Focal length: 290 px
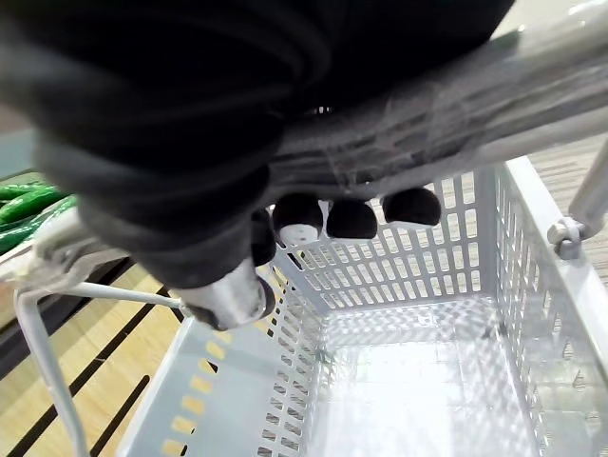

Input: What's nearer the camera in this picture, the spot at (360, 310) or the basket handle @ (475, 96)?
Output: The basket handle @ (475, 96).
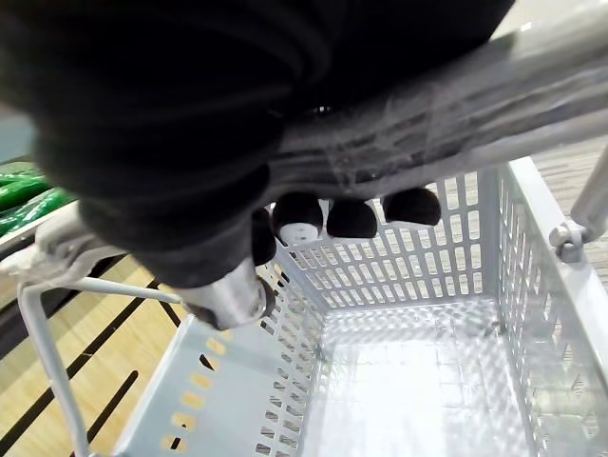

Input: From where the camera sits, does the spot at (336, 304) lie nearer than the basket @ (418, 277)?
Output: No.
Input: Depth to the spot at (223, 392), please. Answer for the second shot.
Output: 24.4 centimetres.
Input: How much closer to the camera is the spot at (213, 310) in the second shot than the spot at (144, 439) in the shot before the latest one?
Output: 10.1 centimetres.
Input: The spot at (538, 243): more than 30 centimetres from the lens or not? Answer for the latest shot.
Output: No.
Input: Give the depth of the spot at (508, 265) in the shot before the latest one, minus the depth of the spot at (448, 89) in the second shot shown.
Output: 17.2 centimetres.
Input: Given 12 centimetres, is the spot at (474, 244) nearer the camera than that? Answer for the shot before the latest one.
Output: No.
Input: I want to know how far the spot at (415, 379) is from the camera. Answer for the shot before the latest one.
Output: 30.7 centimetres.
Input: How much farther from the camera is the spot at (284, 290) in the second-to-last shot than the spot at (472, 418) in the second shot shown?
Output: 8.4 centimetres.
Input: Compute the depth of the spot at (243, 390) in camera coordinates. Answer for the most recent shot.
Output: 26.0 centimetres.
